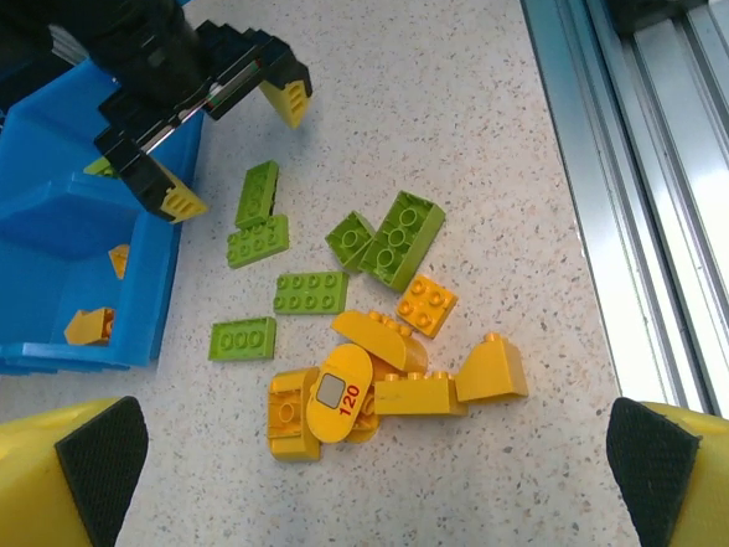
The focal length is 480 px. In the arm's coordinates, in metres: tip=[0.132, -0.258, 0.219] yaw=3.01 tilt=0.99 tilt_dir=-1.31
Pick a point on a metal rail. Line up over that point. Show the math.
Metal rail: at (667, 138)
Spot straight below the gripper: (575, 448)
Gap right in the picture ≈ 0.079 m
Gap up in the picture ≈ 0.169 m
Picture right, in the arm's axes = (cos(yaw), sin(yaw)) = (cos(3.01), sin(3.01)) = (-0.991, 0.131)
Picture up, in the arm's axes = (-sin(yaw), cos(yaw)) = (-0.131, -0.991)
Move = gap right · picture right + gap up · picture up = 0.079 · (-0.991, 0.131) + 0.169 · (-0.131, -0.991) = (-0.100, -0.157) m
Target = tip + move = (0.132, -0.258) + (-0.100, -0.157) = (0.032, -0.415) m
Length of the move = √((-0.100)² + (-0.157)²) = 0.186 m
Lined up before the move (within 0.02 m)? 0.186 ≥ 0.02, so no
